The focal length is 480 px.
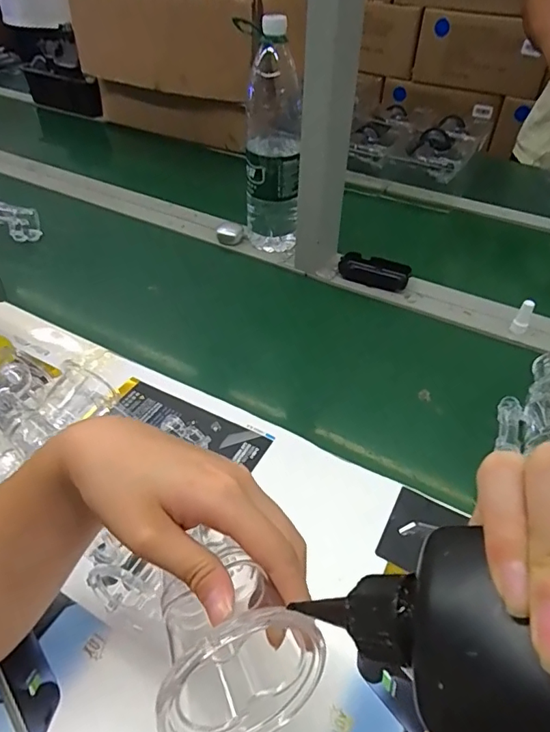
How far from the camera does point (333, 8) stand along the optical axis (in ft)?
1.684

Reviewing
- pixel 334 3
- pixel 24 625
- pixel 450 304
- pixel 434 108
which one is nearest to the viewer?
pixel 24 625

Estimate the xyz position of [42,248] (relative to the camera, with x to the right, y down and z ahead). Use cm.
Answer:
(-41.9, -21.1, 86.7)

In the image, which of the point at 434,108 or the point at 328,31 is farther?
the point at 434,108

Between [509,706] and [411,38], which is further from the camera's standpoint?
[411,38]

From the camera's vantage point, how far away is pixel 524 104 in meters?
1.509

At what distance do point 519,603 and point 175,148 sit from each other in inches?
48.90

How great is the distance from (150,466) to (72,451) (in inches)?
1.88

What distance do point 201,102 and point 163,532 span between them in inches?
42.11

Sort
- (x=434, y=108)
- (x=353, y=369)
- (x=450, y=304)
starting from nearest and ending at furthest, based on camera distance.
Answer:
(x=450, y=304)
(x=353, y=369)
(x=434, y=108)

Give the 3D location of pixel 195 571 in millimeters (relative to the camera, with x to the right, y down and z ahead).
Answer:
(-36, 93, 220)

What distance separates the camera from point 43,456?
0.266m

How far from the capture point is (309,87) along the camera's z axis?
0.575 m

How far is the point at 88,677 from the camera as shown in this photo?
14.27 inches

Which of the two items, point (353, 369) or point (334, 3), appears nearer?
point (334, 3)

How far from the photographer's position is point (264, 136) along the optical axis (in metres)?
0.725

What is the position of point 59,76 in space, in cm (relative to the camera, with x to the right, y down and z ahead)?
(-56.5, -75.8, 124.9)

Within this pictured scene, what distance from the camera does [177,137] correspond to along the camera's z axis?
121.9cm

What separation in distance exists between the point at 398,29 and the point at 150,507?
1793mm

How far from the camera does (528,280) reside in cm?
101.4

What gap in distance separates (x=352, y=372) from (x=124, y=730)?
78.1 cm

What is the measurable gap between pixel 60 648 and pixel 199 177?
0.951 m

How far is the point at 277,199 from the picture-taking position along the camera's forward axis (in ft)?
2.438
